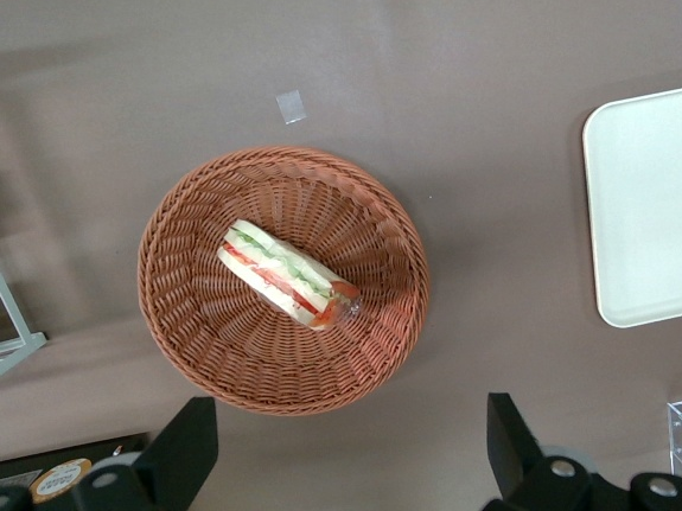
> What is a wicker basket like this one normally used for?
It is normally used for holding or serving things such as bread or fruit.
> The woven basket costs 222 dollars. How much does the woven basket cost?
222 dollars
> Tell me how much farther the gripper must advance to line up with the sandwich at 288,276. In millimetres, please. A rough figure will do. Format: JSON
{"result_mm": 258}
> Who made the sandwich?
Can't tell from the photo.
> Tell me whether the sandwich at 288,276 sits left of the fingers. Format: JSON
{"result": true}
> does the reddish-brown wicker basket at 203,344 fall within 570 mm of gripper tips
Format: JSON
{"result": true}
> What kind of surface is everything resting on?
Things are resting on a plain, smooth grey surface.
